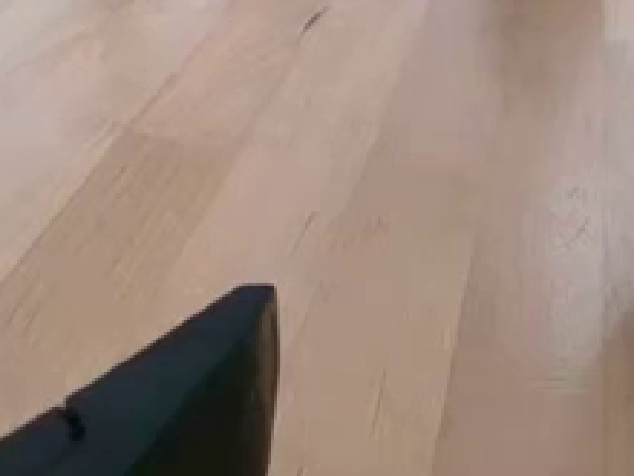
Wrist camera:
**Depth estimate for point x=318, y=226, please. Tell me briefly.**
32.6 cm from the camera.

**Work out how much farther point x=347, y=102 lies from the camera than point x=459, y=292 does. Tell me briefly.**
By about 8.9 cm.

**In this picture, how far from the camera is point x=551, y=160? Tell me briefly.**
Maybe 36.7 cm.

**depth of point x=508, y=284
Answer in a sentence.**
I'd estimate 30.8 cm.

